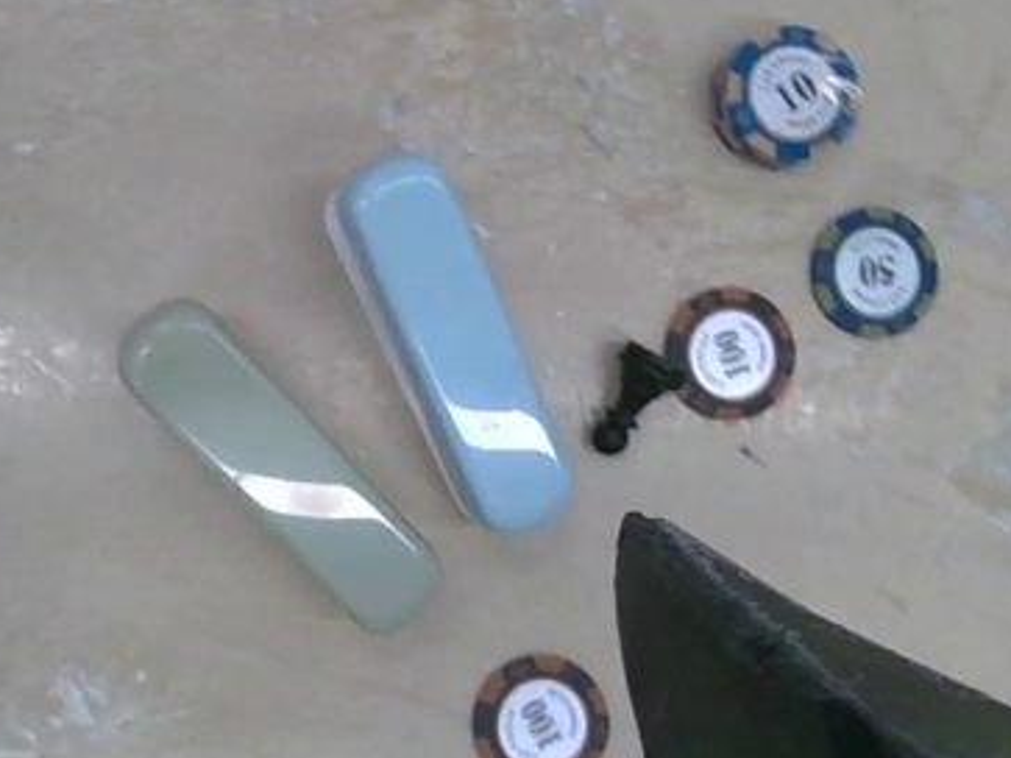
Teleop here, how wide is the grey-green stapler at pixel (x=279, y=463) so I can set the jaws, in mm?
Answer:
approximately 25 millimeters
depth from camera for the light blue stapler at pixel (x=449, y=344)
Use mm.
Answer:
approximately 302 millimeters
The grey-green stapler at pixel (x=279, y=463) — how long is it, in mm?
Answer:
approximately 103 millimeters
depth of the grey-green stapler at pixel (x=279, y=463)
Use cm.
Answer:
approximately 29.6 centimeters
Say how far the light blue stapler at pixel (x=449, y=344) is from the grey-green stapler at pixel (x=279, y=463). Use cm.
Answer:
approximately 5.2 centimeters
